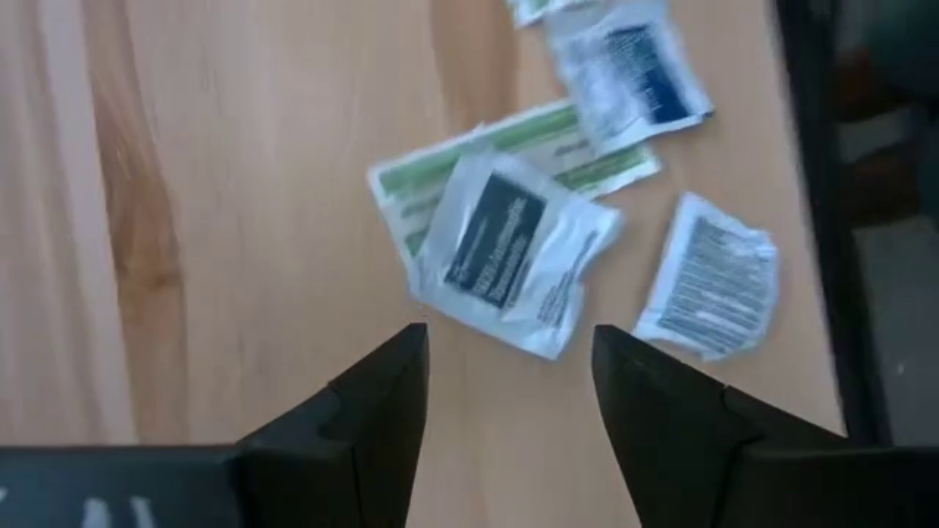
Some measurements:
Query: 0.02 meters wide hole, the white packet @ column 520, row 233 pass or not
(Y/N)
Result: N
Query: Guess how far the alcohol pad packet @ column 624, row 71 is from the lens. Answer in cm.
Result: approximately 15.8 centimeters
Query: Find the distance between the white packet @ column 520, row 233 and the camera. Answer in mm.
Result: approximately 144 millimeters
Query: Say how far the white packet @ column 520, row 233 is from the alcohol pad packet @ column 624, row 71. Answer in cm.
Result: approximately 6.8 centimeters
